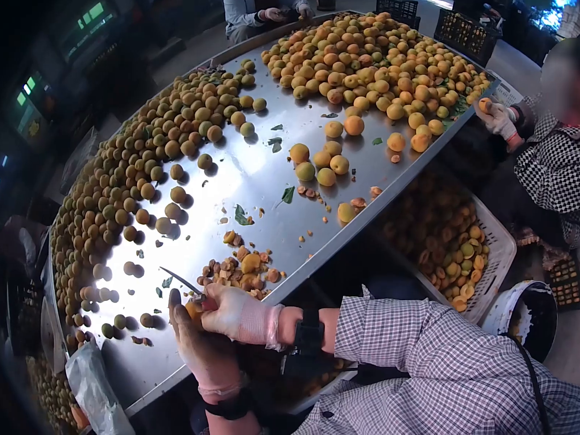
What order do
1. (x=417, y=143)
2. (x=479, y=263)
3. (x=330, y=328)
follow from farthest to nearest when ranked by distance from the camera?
1. (x=479, y=263)
2. (x=417, y=143)
3. (x=330, y=328)

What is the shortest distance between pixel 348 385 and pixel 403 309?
245 millimetres

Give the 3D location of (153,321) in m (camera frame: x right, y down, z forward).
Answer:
(-0.352, 0.250, 0.438)

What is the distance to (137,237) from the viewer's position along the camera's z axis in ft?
1.800

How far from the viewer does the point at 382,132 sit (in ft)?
1.816

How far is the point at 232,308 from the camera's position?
10.64 inches

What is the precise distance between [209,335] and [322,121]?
1.896 ft

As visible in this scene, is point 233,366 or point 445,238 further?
point 445,238

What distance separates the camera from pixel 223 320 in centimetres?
25.8

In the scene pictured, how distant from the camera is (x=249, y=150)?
58.7cm

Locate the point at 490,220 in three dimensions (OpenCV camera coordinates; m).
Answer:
(0.650, 0.004, 0.512)

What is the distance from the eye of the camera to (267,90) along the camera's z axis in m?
0.702

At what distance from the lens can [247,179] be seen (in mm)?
546

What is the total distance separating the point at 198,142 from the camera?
0.639m

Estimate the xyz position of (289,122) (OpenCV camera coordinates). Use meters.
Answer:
(-0.009, -0.275, 0.605)

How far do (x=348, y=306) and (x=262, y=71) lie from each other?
0.885 meters

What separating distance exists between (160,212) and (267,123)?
415mm

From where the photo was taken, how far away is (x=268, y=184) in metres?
0.525

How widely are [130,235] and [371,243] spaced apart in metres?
0.703

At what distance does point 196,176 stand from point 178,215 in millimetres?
124

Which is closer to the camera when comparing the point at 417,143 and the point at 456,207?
the point at 417,143

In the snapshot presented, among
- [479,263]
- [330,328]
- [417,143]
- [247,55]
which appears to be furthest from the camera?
[247,55]

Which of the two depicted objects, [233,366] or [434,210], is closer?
[233,366]
